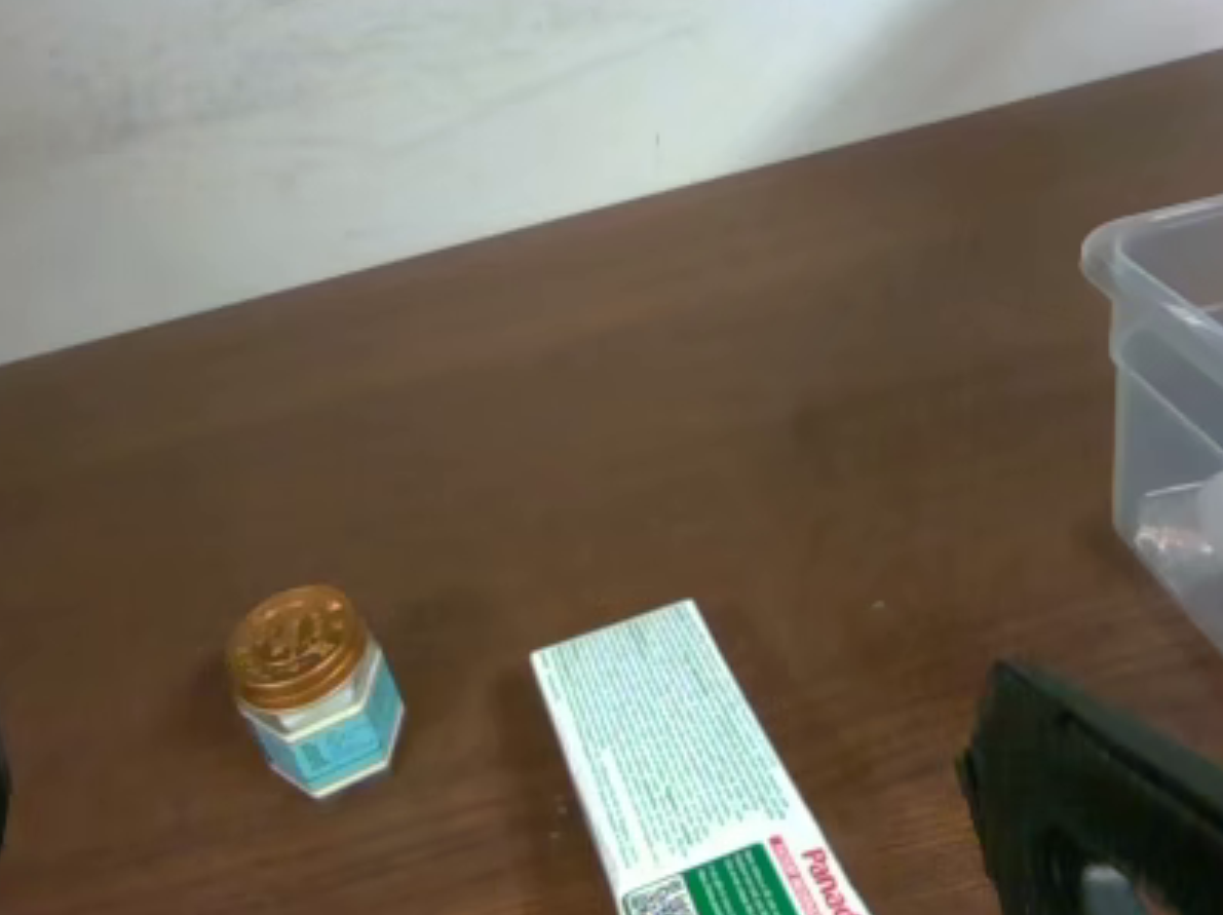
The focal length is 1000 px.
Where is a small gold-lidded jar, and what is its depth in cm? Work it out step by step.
Pixel: (303, 657)
Edges: (268, 597), (359, 779)
Size in pixels = sqrt((359 - 268)^2 + (779 - 597)^2) = 203 px
Real size: about 6.0 cm
Distance from the camera = focal length * real size / size in pixels = 1000 * 6.0 / 203 = 29.6 cm
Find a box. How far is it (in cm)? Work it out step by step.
Pixel: (716, 851)
Edges: (590, 821), (773, 757)
Size in pixels = sqrt((773 - 590)^2 + (821 - 757)^2) = 194 px
Real size: about 4.6 cm
Distance from the camera = focal length * real size / size in pixels = 1000 * 4.6 / 194 = 23.7 cm
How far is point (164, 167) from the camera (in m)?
0.582
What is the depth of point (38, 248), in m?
0.599
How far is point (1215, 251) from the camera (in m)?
0.273
